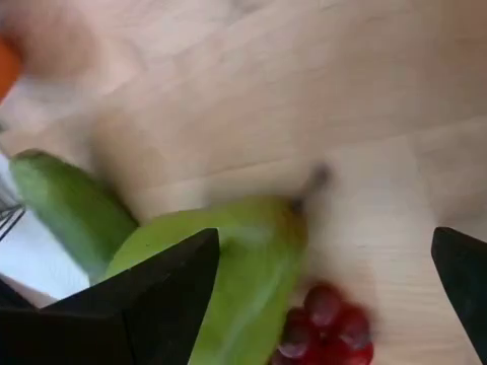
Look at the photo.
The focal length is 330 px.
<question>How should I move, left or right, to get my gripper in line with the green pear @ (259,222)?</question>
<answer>Left</answer>
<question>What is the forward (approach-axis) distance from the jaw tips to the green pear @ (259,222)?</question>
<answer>Around 0.4 inches</answer>
